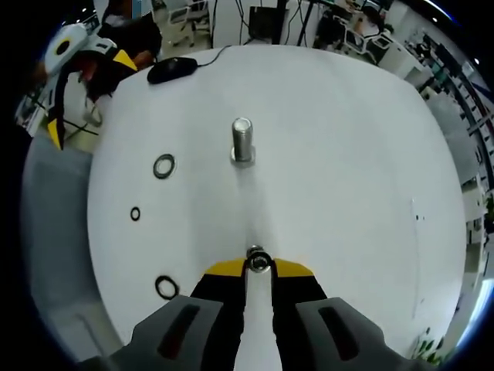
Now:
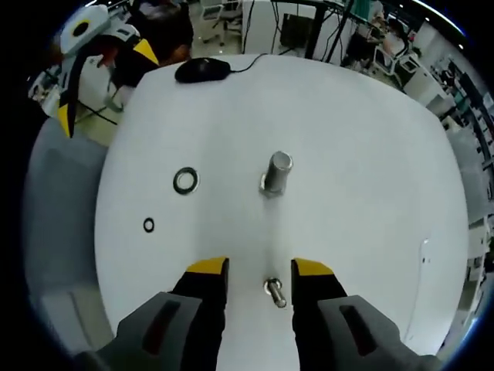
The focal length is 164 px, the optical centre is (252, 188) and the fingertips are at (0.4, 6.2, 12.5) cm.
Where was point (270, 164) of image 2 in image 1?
[233, 132]
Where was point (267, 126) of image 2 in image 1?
[234, 107]
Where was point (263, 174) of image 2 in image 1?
[232, 147]
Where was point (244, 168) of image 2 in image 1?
[215, 147]
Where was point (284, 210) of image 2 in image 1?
[257, 178]
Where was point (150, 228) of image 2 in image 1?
[137, 217]
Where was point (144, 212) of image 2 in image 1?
[130, 202]
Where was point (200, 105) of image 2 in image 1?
[172, 100]
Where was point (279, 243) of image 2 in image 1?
[257, 211]
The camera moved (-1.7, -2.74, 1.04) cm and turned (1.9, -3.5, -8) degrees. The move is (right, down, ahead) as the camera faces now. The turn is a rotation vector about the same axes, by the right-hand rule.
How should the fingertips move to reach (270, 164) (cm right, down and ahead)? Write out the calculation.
In image 1: (233, 132)
Lens distortion: too large to triangulate
Depth ≈ 13.3 cm
Right of the camera = (x - centre x) * depth / focal length = (270 - 252) * 13.3 / 164 = 1.5 cm
Down from the camera = (y - centre y) * depth / focal length = (164 - 188) * 13.3 / 164 = -1.9 cm
From the fingertips = (right, down, depth) - fingertips = (1.5, -1.9, 13.3) - (0.4, 6.2, 12.5) = (1.1, -8.1, 0.8) cm
Would the fingertips close on that exact spot? no
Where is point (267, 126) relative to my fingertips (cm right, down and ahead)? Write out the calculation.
In image 1: (234, 107)
Lens distortion: too large to triangulate
Depth ≈ 21.4 cm
Right of the camera ≈ 2.0 cm
Down from the camera ≈ -8.5 cm
From the fingertips = (right, down, depth) - fingertips = (2.0, -8.5, 21.4) - (0.4, 6.2, 12.5) = (1.6, -14.7, 8.9) cm
Would the fingertips close on that exact spot? no
